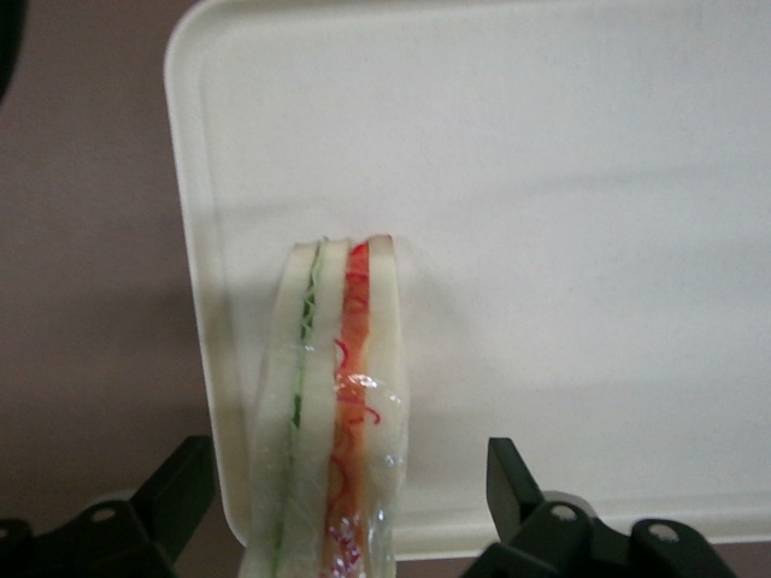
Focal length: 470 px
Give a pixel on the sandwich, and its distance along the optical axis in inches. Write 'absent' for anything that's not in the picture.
(343,399), 6 in
